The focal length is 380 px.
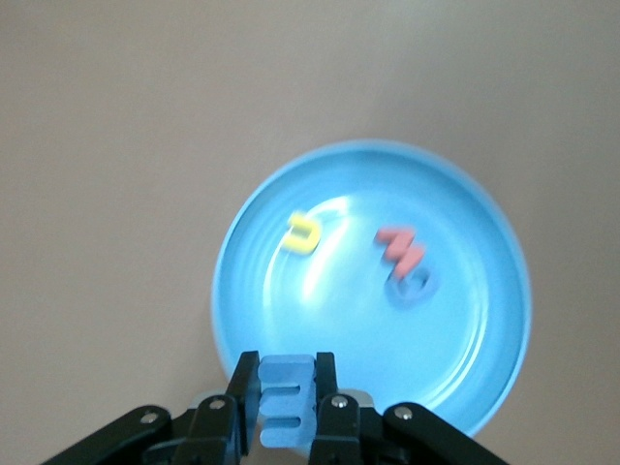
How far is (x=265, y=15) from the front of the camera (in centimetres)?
30.1

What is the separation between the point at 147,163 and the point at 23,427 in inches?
7.29

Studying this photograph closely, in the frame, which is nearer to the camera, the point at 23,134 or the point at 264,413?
the point at 264,413

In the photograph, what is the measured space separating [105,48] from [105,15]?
30 millimetres

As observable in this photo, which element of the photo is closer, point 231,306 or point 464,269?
point 231,306

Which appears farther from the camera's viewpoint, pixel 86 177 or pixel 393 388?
pixel 86 177

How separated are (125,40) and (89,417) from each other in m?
0.273

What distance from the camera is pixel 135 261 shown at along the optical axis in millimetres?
255

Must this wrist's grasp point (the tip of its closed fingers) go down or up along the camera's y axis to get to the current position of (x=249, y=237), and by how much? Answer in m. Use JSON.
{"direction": "up", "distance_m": 0.057}

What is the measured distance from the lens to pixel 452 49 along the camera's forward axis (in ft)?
0.993

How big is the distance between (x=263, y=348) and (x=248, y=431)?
11.2 cm

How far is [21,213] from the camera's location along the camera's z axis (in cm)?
25.8

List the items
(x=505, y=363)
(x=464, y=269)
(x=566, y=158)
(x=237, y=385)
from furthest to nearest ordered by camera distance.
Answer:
(x=566, y=158) → (x=464, y=269) → (x=505, y=363) → (x=237, y=385)

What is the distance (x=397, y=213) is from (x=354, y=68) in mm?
124

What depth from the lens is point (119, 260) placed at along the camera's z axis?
254 mm

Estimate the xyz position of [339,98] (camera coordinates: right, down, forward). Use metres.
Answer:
(0.021, -0.105, 0.288)

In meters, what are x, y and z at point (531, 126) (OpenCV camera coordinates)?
(0.171, -0.084, 0.291)

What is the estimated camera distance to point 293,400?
0.138m

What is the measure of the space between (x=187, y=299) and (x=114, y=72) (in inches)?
7.25

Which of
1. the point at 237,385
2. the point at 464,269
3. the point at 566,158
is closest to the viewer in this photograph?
the point at 237,385

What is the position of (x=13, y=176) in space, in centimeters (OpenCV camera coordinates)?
(-21.2, -4.1, 26.3)

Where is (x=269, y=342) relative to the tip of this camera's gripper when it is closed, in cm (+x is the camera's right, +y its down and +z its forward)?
(-1.6, 1.0, 7.7)

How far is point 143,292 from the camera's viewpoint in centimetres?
25.1

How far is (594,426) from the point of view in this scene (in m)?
0.245

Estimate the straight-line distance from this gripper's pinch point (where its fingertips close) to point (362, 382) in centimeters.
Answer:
9.4

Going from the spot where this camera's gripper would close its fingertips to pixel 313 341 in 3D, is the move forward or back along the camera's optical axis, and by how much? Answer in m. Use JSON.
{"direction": "forward", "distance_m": 0.081}

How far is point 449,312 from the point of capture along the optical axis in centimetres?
25.1
